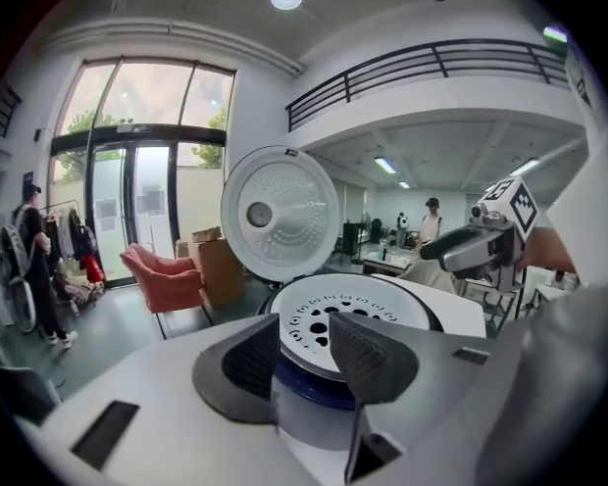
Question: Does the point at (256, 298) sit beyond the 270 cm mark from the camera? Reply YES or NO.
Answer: NO

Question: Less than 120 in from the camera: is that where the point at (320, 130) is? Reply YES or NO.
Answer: YES

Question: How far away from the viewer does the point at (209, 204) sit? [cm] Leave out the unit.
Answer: 241

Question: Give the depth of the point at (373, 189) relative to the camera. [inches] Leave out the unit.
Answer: 204

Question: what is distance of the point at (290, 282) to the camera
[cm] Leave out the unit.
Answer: 27

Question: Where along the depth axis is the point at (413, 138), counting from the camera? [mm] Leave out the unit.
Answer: 2052

